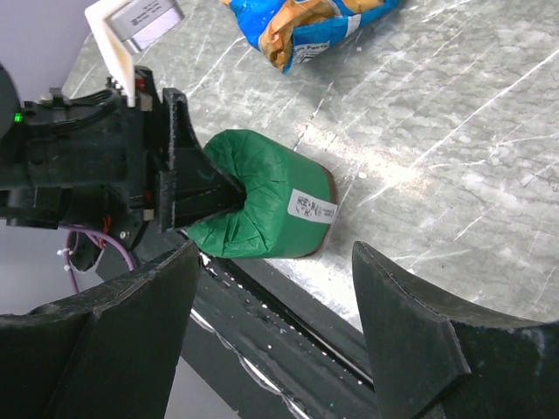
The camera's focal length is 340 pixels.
Q: fingertips—the blue chip bag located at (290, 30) distance, in cm? Use a full sentence.
A: The distance separating the blue chip bag from the fingertips is 25.7 centimetres.
